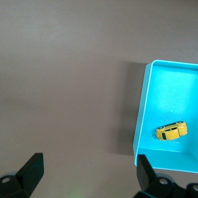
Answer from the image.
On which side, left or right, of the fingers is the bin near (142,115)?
right
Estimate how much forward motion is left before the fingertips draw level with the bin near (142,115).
280 millimetres
